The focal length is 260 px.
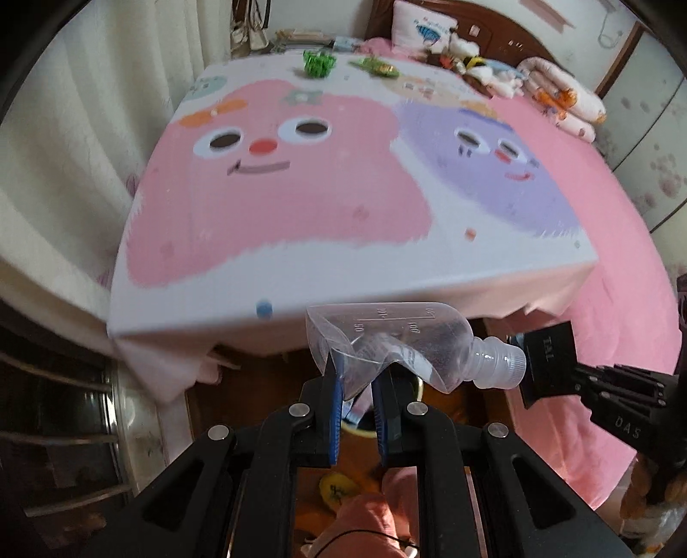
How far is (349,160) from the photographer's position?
0.28 metres

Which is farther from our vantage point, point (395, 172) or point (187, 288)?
point (395, 172)

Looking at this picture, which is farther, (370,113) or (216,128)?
(370,113)

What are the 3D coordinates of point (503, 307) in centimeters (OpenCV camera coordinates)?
(21.5, 2.0, 34.1)

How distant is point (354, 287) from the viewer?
0.22 m

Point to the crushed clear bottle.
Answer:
(402,348)

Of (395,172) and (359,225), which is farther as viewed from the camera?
(395,172)

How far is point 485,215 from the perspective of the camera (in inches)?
10.95

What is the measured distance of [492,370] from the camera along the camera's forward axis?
132 millimetres

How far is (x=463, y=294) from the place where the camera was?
9.69 inches

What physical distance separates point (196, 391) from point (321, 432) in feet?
2.72

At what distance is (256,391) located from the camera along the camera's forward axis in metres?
0.73

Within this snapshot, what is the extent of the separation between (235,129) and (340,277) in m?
0.26

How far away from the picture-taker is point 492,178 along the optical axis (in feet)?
1.03

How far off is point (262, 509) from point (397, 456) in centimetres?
4.0

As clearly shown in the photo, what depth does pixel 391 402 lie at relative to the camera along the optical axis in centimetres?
8.2

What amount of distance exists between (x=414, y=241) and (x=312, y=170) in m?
0.13

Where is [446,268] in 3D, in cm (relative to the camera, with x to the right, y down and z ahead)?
(8.6, -2.3, 23.8)
